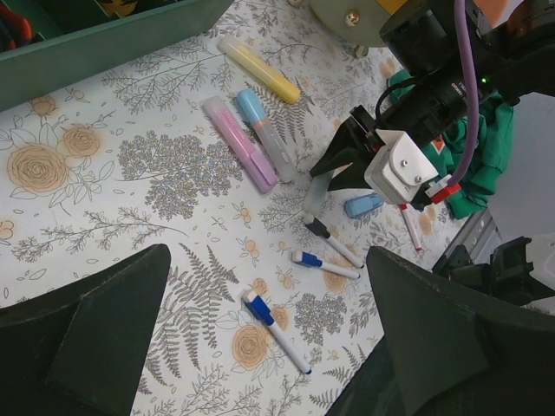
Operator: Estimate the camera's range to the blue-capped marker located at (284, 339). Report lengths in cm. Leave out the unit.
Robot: 34.2
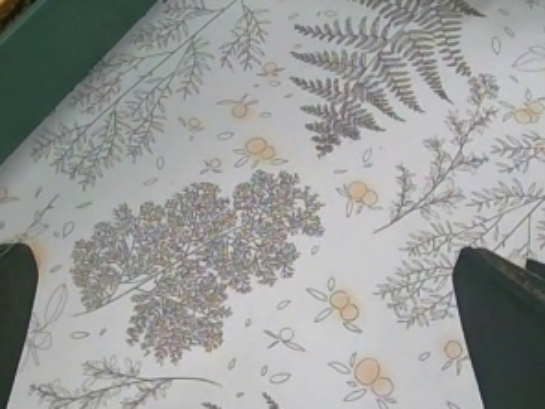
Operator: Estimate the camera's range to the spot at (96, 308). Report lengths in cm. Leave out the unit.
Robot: 35.5
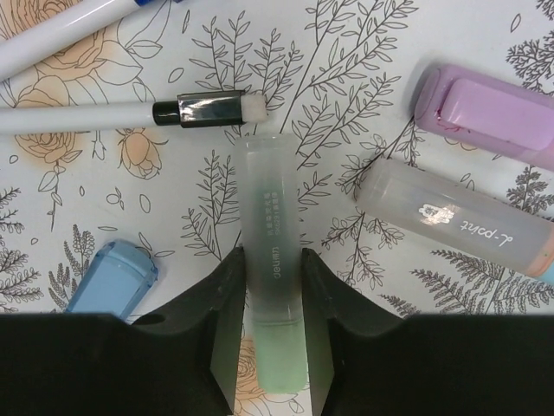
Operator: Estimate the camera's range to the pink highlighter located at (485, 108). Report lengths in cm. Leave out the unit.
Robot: 11.3
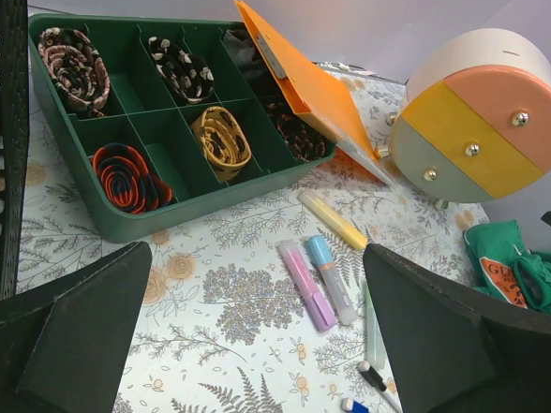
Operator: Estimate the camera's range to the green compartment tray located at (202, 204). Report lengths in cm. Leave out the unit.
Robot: 36.5
